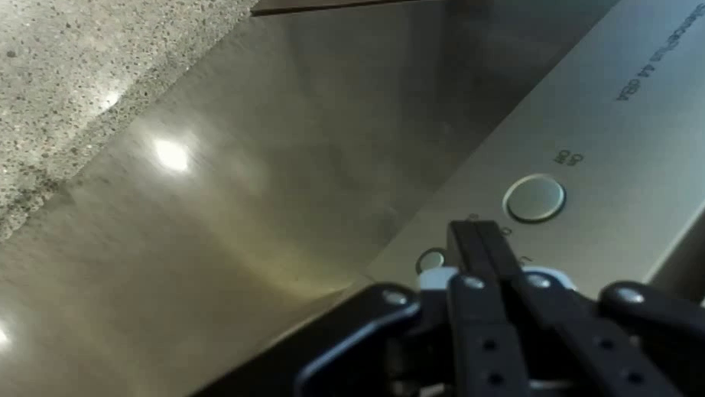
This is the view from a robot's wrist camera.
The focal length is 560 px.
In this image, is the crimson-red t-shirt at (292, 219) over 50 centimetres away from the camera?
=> Not in this picture
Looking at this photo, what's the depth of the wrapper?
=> Wrapper not visible
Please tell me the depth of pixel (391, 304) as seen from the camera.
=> 11.7 centimetres
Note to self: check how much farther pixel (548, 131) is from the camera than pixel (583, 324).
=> 12.2 centimetres
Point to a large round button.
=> (534, 198)
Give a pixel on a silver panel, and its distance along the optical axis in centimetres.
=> (654, 130), 19.8 centimetres
